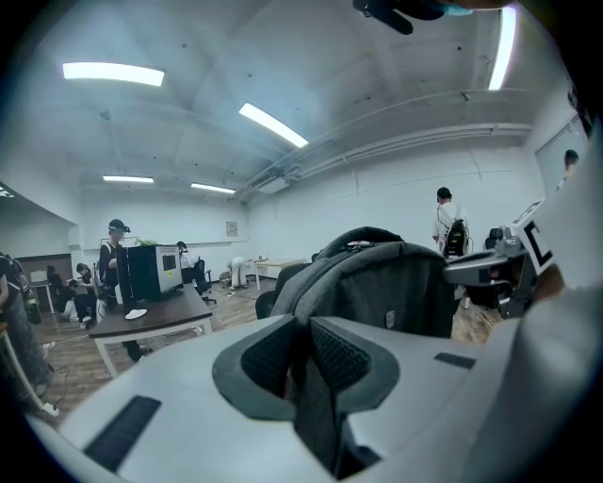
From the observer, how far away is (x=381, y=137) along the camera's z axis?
2.270 m

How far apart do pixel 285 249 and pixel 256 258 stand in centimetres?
161.2

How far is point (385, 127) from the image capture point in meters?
2.144

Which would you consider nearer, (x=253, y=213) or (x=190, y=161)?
(x=190, y=161)

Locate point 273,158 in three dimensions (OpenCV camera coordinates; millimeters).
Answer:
(-671, -2131, 3209)

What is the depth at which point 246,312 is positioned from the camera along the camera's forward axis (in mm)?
2362

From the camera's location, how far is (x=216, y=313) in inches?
89.82

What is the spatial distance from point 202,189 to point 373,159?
197.71 inches

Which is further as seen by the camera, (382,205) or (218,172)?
(218,172)

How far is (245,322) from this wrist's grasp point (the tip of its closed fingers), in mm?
2433

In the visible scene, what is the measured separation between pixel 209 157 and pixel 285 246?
320.2 cm

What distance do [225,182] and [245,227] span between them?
2.034 meters

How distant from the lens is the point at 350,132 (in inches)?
98.80

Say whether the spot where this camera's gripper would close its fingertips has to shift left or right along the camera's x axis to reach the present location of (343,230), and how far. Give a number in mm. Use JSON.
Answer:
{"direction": "right", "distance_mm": 941}

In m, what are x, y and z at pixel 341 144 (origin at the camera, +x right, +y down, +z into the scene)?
(0.910, -2.187, 2.722)

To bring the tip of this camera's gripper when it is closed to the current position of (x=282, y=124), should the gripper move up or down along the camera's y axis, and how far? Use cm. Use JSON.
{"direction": "up", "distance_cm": 172.8}

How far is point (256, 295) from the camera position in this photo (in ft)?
10.784

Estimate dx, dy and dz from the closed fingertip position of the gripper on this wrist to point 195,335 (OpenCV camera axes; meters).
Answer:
(-1.498, 1.258, 1.418)

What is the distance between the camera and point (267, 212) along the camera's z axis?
4773mm

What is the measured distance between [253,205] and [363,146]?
4317mm

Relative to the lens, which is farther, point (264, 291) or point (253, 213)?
point (253, 213)

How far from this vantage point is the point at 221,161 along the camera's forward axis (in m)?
3.212

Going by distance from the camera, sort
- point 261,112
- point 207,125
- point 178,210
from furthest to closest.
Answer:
1. point 178,210
2. point 207,125
3. point 261,112

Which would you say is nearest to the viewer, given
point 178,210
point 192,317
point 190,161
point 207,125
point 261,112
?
point 192,317

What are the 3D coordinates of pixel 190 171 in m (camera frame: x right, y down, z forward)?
(-3.041, -1.997, 3.108)

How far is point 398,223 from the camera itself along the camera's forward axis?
2349 mm

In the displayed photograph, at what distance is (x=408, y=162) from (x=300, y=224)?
2.908 meters
